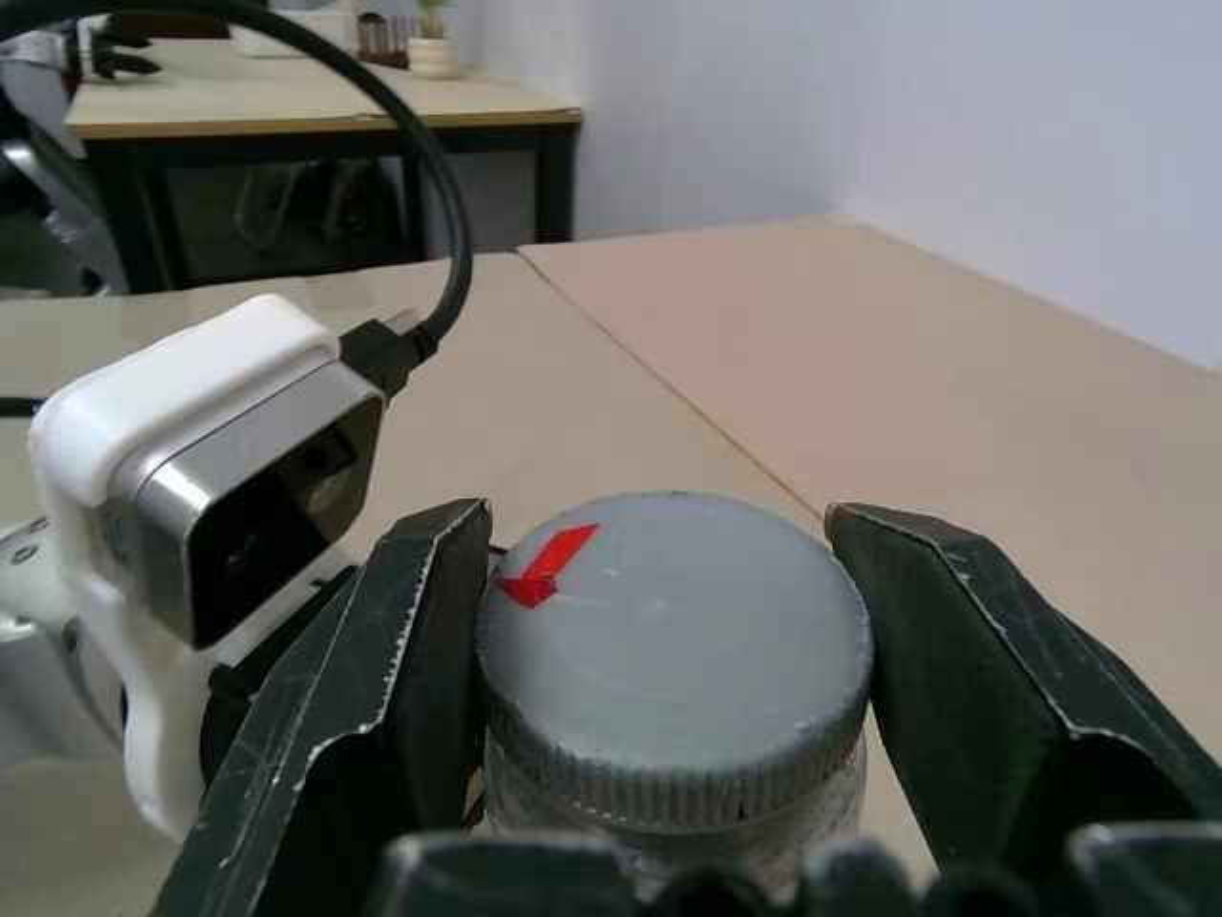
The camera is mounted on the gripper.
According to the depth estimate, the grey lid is 80 mm from the camera.
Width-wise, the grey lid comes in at 42 mm.
